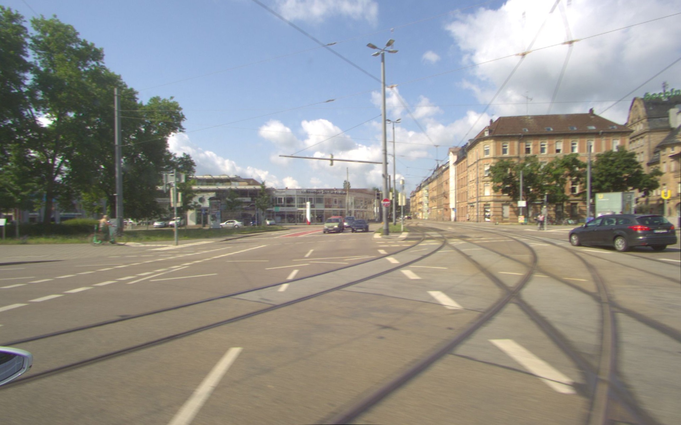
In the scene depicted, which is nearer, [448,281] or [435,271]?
[448,281]

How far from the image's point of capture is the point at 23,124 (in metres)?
28.1

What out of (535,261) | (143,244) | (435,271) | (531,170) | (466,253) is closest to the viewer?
(435,271)

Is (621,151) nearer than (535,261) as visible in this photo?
No

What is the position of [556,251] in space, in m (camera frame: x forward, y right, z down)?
(14.27, 8.84, 1.30)

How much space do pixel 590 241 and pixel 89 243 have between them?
85.4 ft

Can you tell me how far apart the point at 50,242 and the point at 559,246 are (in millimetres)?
28248

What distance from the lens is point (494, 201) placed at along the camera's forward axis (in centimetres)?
6381

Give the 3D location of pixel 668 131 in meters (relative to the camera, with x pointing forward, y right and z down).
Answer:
(72.47, 68.24, -17.56)

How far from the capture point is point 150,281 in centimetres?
808

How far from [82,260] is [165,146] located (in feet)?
104

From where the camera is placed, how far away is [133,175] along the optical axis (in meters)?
44.3

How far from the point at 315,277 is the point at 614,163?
59988 millimetres

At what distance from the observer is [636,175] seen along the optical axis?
174ft

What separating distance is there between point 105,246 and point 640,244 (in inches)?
984

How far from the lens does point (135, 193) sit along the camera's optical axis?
39.1m

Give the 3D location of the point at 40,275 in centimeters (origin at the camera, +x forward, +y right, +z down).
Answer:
(908, -783, 141)

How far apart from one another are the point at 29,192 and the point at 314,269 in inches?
928

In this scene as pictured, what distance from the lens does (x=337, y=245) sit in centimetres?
1774

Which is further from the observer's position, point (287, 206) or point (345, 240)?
point (287, 206)

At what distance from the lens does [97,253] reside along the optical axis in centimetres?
1592

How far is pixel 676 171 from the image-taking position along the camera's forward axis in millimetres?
64294

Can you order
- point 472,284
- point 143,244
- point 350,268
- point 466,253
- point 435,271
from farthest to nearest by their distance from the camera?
point 143,244, point 466,253, point 350,268, point 435,271, point 472,284
